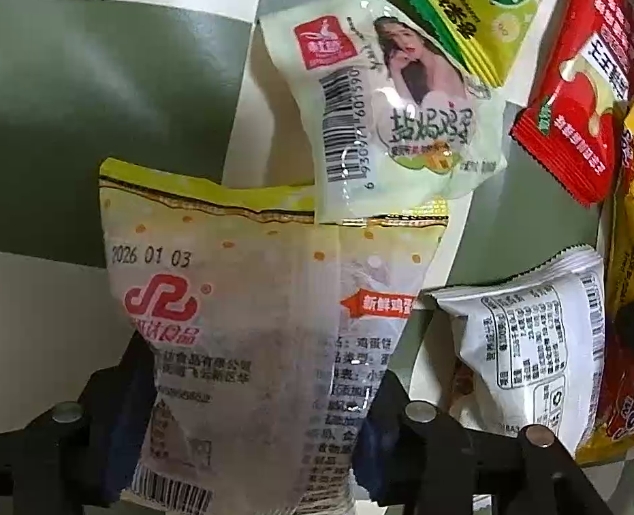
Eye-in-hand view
[request] From where this photo was taken, how far away is pixel 151,335?
A. 139 mm
B. 27 mm
C. 47 mm
D. 81 mm
[reply] D.
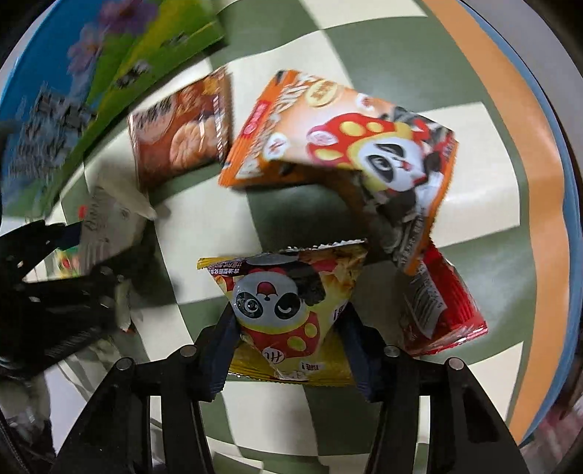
[request] From where this photo was taken, how far away is pixel 276,360?
A. 198 mm
B. 44 mm
C. 93 mm
[reply] C.
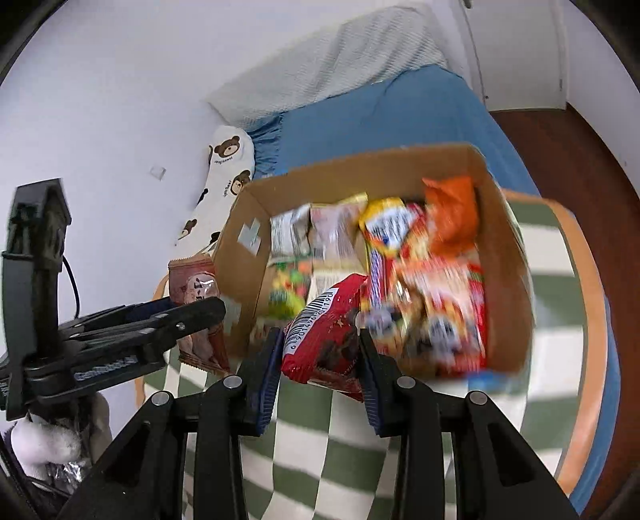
[request] From where this photo was taken, how far away is pixel 268,135?
A. 321 mm
B. 1270 mm
C. 639 mm
[reply] B.
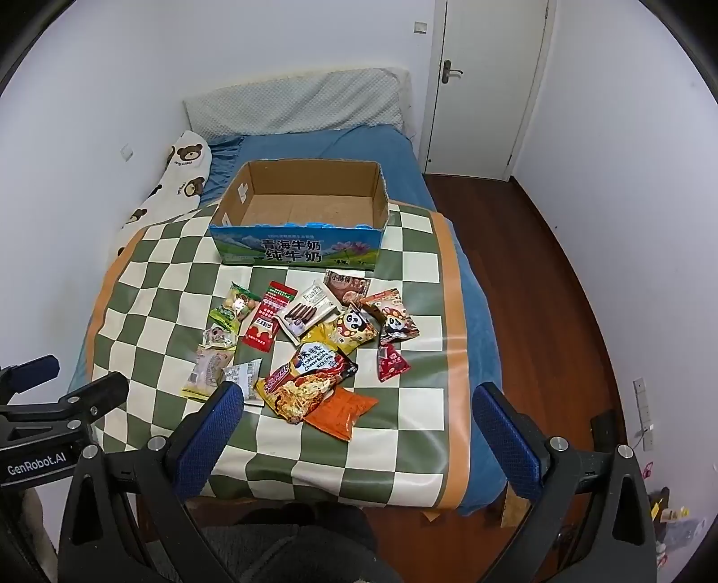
[request] From where this photo was taken, how far away is pixel 432,137?
A. 1718 mm
B. 3735 mm
[reply] A.
